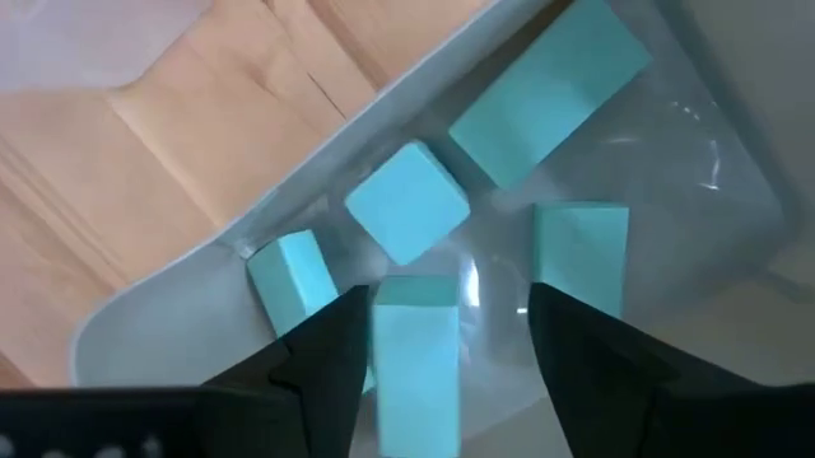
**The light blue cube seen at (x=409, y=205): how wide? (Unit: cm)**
That'd be about 3.2 centimeters.

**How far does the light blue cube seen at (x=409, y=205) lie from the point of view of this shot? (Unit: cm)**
Approximately 13.3 centimeters.

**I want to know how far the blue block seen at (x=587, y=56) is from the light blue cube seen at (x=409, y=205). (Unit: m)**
Looks like 0.072 meters.

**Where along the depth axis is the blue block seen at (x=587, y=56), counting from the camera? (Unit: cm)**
It's about 12.7 centimeters away.

